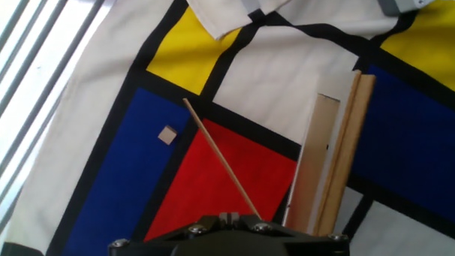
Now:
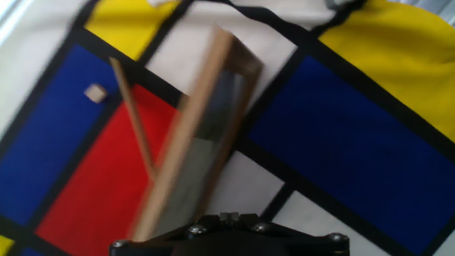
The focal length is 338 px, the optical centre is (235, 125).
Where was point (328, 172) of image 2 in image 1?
[403, 177]
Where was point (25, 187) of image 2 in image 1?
[103, 239]
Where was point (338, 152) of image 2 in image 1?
[411, 156]
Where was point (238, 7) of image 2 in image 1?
[299, 27]
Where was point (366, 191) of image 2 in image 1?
[442, 190]
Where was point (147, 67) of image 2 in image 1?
[214, 101]
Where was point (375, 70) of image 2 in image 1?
[439, 70]
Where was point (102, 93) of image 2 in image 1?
[174, 134]
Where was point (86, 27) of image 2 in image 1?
[148, 69]
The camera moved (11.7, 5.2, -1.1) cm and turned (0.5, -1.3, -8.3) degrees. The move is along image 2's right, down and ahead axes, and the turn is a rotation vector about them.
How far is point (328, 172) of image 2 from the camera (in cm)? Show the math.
Match in image 1: (403, 177)
Lens distortion: small
Without the rotation = (403, 177) rotated by (-0.5, 1.3, 8.3) degrees = (403, 205)
Parallax in x = 403 - 328 = 75 px
Pixels from centre = 403 - 235 = 168 px
Depth = (focal length × move right - pixels from centre × move ahead) / parallax = (338 × 11.7 - 168 × (-1.1)) / 75 = (3954.6 - (-184.8)) / 75 = 4139.4 / 75 = 55.2 cm
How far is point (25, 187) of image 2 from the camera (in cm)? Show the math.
Match in image 1: (103, 239)
Lens distortion: small
Without the rotation = (103, 239) rotated by (-0.5, 1.3, 8.3) degrees = (96, 222)
Parallax in x = 96 - 25 = 71 px
Pixels from centre = 96 - 235 = -139 px
Depth = (focal length × move right - pixels from centre × move ahead) / parallax = (338 × 11.7 - (-139) × (-1.1)) / 71 = (3954.6 - 152.9) / 71 = 3801.7 / 71 = 53.5 cm
